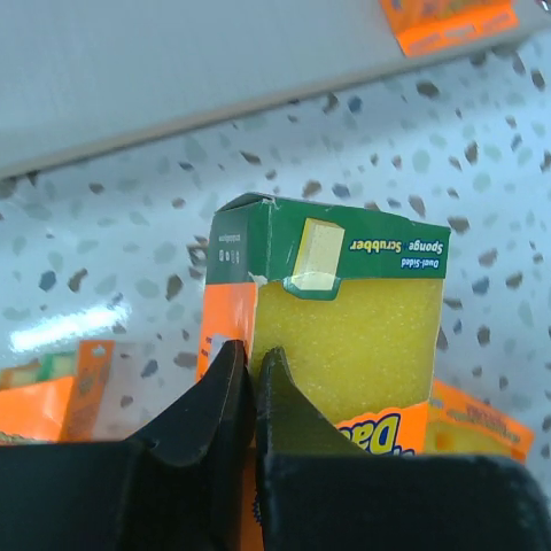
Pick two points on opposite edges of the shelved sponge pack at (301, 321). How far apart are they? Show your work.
True size ≈ 8.7 cm
Edge pixels: (204, 309), (435, 338)
Apparent size = √((435 - 204)² + (338 - 309)²) = 233 px
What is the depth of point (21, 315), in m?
0.336
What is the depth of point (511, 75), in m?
0.416
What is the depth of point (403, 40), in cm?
33.1
